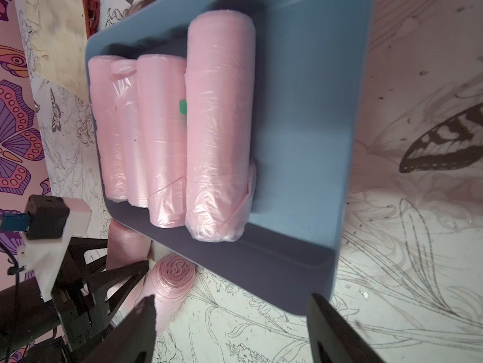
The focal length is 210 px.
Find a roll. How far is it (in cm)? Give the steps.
Position in the image: (221, 170)
Opposite edges: (187, 126), (251, 126)
Span in the image = 251 − 187 = 64 px
Actual span ≈ 4.4 cm
Distance = focal length × actual span ÷ span in the image = 210 × 4.4 ÷ 64 = 14.4 cm
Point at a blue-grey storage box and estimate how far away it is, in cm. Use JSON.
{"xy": [311, 35], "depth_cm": 13.2}
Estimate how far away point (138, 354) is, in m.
0.082
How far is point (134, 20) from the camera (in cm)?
17.3
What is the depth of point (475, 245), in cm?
10.7
